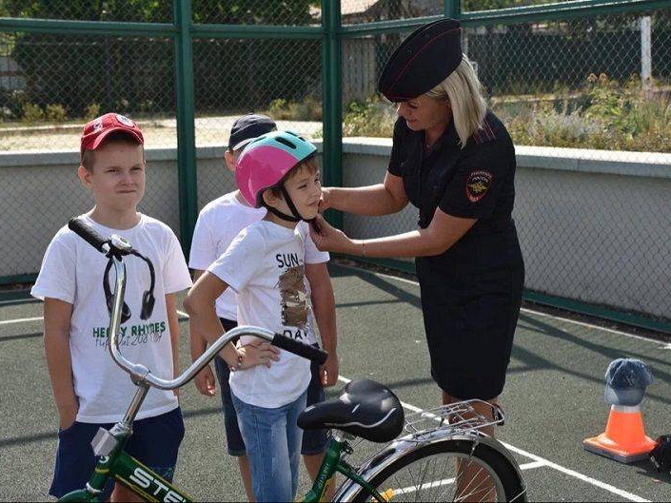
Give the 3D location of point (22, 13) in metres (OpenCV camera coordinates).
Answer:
(-3.05, -2.32, 9.54)

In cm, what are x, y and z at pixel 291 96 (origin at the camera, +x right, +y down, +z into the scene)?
(-48, -170, 1076)

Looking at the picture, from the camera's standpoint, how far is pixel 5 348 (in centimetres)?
689

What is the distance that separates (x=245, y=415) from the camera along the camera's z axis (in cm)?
295

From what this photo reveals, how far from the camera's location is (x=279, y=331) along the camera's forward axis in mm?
3007

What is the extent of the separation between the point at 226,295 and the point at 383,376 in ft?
8.37

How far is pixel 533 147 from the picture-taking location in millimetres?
8728

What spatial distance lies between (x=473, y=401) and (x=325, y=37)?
745 cm

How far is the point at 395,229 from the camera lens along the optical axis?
388 inches

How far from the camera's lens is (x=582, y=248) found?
7.98m

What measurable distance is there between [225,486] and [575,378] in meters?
2.65

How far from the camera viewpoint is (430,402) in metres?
5.68

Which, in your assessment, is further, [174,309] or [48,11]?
[48,11]

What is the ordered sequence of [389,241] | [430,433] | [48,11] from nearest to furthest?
[430,433] < [389,241] < [48,11]

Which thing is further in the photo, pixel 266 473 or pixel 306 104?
pixel 306 104

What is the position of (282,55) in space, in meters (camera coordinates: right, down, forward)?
(-0.57, -2.09, 10.46)

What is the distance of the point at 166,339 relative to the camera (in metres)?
3.11

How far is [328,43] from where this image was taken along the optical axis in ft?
33.4

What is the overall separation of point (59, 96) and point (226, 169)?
6.53 feet

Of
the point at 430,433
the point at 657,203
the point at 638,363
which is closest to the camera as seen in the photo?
the point at 430,433

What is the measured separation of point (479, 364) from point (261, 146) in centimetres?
114

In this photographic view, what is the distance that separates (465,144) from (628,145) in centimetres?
512

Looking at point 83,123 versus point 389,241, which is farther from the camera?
point 83,123
